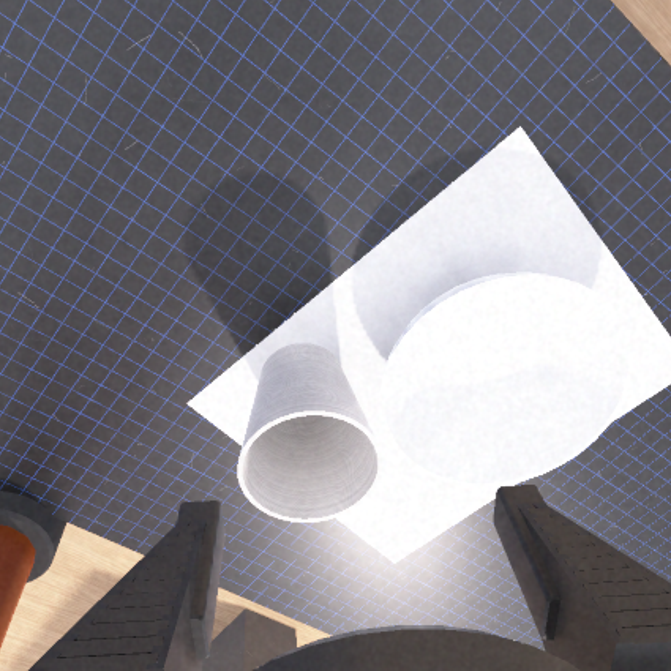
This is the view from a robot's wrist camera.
Question: What forward advance puts the fingertips level with the bowl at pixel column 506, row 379?
Answer: Around 29 cm.

Question: Estimate the left/right move needed to align the gripper with the bowl.
Answer: Right: 15 cm.

Question: Which way should the end effector shift to line up with the spot at pixel column 371, row 434, left or right?
Answer: Right.

Question: How far is the cup in front of your fingers, counting only the gripper's forward direction?
Answer: Around 25 cm.

Question: The spot at pixel column 461, row 403: still ahead of the fingertips after they advance 10 cm in the direction they face? Write 1 for yes and 0 for no.
Answer: 1

